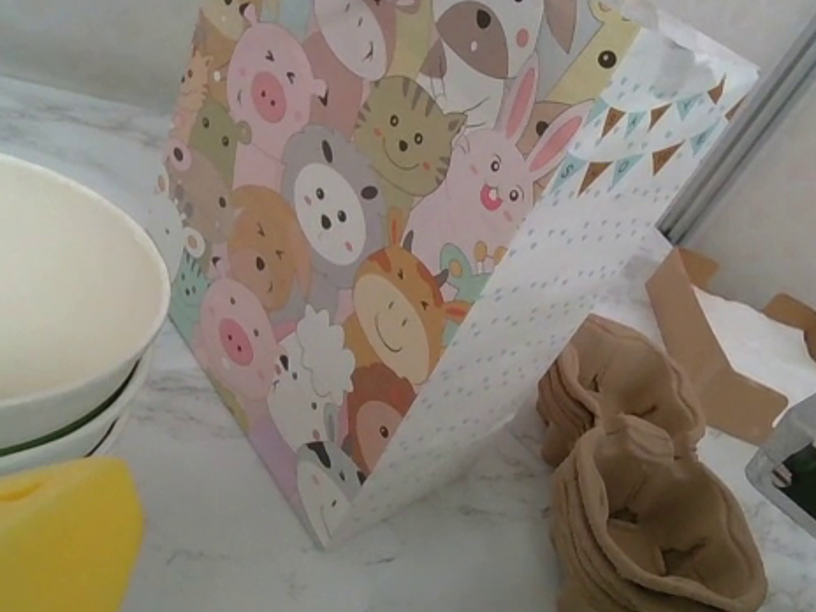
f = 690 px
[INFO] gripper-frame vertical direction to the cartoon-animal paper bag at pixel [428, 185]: down
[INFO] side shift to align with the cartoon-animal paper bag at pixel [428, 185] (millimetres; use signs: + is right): -22
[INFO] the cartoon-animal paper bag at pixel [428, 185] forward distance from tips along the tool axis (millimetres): 173
